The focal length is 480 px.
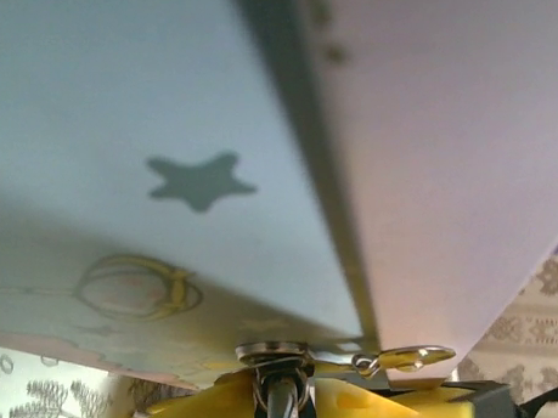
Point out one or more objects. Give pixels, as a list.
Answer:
- padlock (286,416)
- small ring (366,365)

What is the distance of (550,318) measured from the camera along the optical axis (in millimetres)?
607

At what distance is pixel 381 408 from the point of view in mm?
75

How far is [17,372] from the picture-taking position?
0.344ft

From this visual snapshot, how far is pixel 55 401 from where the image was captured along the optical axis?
0.382 ft

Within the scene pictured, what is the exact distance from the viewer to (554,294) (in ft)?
2.00
